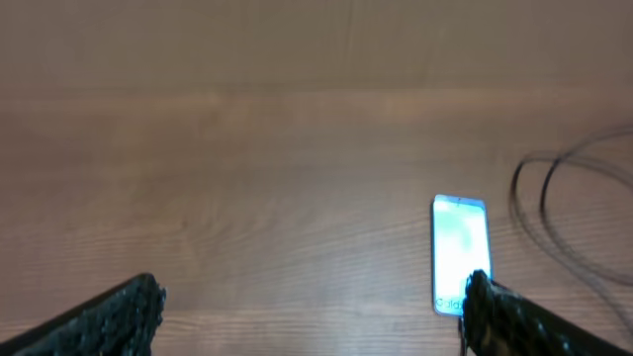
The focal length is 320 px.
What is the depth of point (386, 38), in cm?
51.9
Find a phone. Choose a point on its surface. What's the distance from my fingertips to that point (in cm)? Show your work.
Where the fingertips would meet: at (314, 292), depth ≈ 9.5 cm
Phone: at (460, 247), depth ≈ 43.5 cm
Forward = object depth - fingertip depth = 43.5 - 9.5 = 34.0 cm
Right of the fingertips ≈ 19.5 cm
Down from the fingertips ≈ 6.0 cm
Total distance = √(forward² + right² + down²) = √(34.0² + 19.5² + 6.0²) = 39.7 cm
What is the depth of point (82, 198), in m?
0.471
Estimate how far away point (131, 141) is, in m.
0.526
